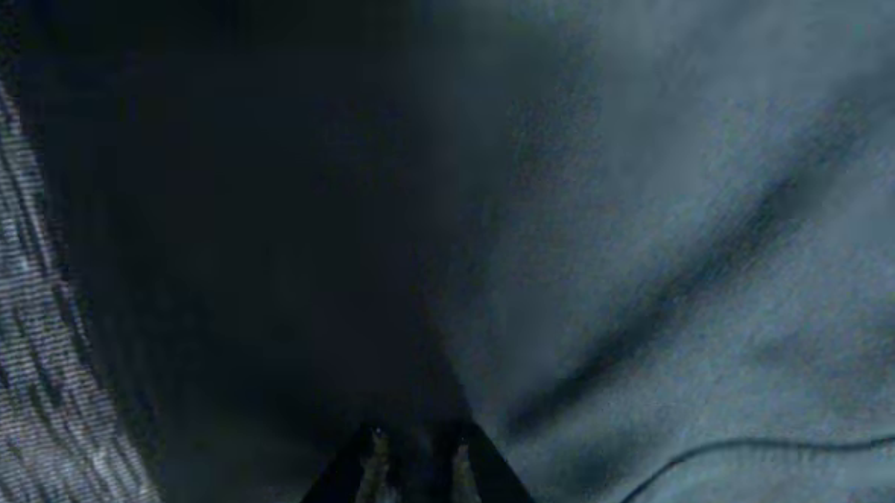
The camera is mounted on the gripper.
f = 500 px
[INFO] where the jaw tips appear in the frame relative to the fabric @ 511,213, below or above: below
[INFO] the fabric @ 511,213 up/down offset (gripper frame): 45 millimetres up
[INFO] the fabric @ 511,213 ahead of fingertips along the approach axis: 8 millimetres
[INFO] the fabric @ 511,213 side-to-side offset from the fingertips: 18 millimetres to the right
